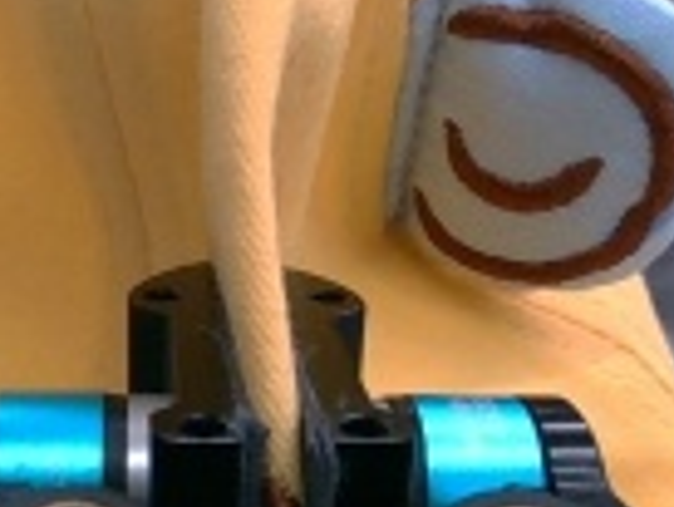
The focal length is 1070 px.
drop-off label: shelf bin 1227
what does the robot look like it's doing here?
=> it seems to be gripping or handling a cream-colored cord or strap.
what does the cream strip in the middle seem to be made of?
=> woven fabric or cord
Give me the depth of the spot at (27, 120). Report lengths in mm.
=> Roughly 147 mm.
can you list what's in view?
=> there's a black and bright blue gripper, a cream cord or strap, a yellow-orange surface, and a pale item with brown curved markings.
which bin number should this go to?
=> bin 1227
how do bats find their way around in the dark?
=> many bats use echolocation, making sounds and listening for the echoes.
